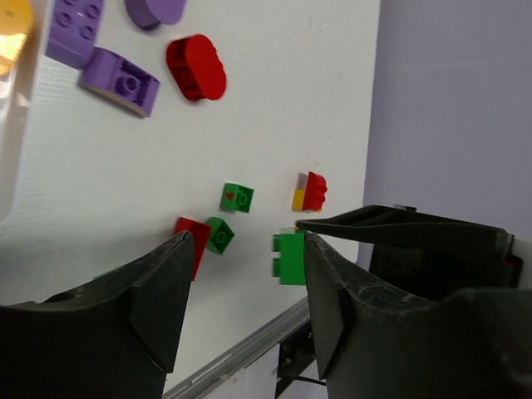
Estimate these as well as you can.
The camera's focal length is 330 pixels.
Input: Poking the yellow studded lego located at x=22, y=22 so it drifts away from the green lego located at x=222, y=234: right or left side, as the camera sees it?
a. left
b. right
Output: b.
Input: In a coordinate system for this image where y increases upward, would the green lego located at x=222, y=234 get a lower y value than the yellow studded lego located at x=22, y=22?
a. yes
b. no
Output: a.
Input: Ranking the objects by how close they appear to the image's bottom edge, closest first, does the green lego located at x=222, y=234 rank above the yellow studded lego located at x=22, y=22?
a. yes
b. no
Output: a.
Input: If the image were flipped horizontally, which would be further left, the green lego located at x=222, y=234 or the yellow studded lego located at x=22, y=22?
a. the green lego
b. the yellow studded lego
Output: a.
